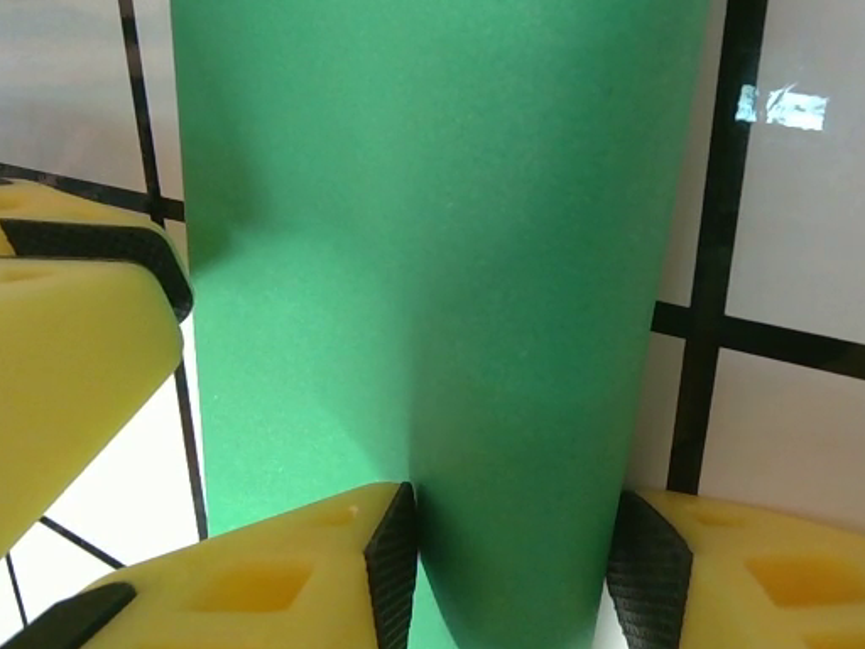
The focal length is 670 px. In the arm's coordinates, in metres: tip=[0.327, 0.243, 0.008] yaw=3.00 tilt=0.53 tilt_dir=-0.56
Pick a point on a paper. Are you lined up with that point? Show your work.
Paper: pixel (429, 193)
Going straight down, the gripper lands at: (527, 513)
Gap right in the picture ≈ -0.010 m
Gap up in the picture ≈ 0.046 m
Picture right, in the arm's axes = (cos(yaw), sin(yaw)) = (cos(3.00), sin(3.00)) = (-0.990, 0.141)
Picture up, in the arm's axes = (-sin(yaw), cos(yaw)) = (-0.141, -0.990)
Move = gap right × picture right + gap up × picture up = -0.010 × (-0.990, 0.141) + 0.046 × (-0.141, -0.990) = (0.003, -0.047) m
Goal = tip + move = (0.327, 0.243) + (0.003, -0.047) = (0.330, 0.196) m
Length of the move = √(0.003² + (-0.047)²) = 0.047 m
Lined up (within 0.02 m)? 0.047 ≥ 0.02, so no
